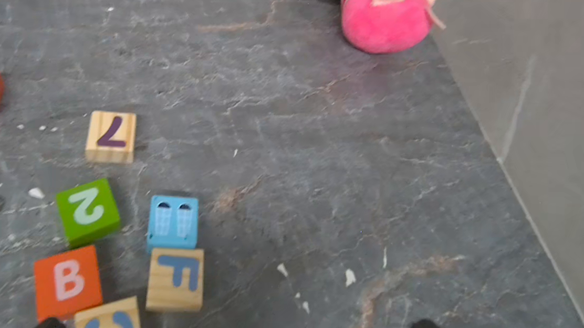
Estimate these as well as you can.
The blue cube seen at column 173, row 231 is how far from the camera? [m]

0.207

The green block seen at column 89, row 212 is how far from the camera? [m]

0.205

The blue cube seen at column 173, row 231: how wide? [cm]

2.8

